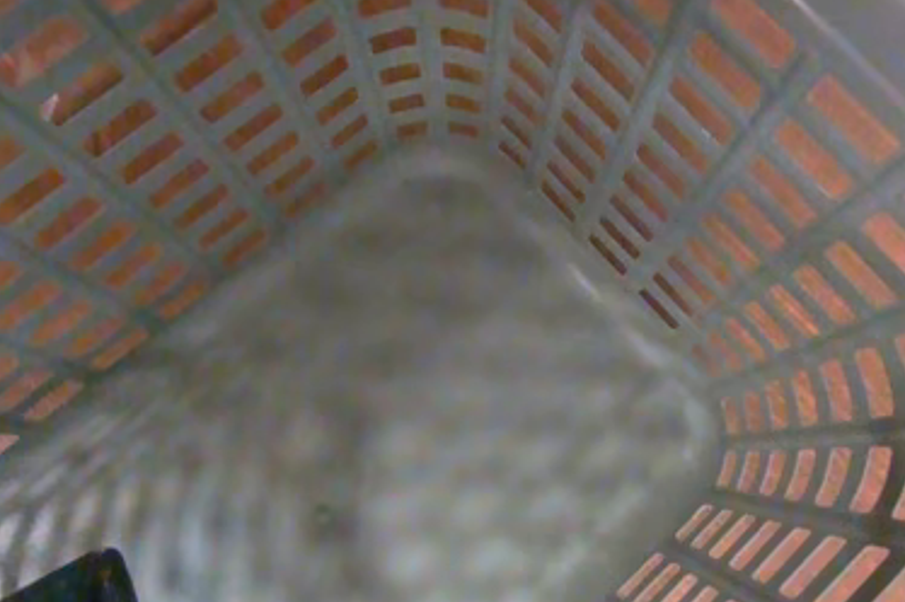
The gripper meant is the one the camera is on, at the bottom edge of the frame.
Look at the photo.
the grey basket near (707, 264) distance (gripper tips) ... 22.5 centimeters
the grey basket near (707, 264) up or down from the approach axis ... down
